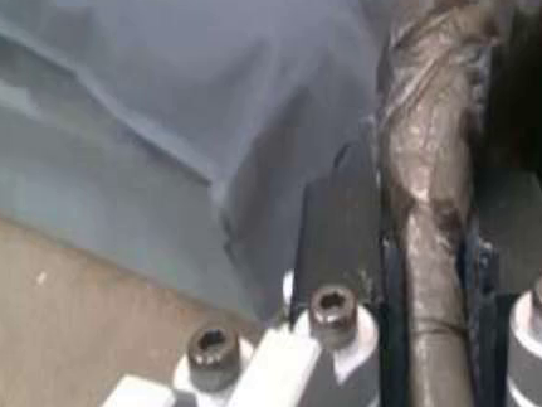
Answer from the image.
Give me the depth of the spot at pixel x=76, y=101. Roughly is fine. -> 0.51 metres
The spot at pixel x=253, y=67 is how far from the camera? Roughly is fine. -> 0.42 metres
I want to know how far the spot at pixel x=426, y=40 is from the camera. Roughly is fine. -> 0.14 metres
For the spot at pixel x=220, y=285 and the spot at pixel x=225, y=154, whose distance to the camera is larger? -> the spot at pixel x=220, y=285
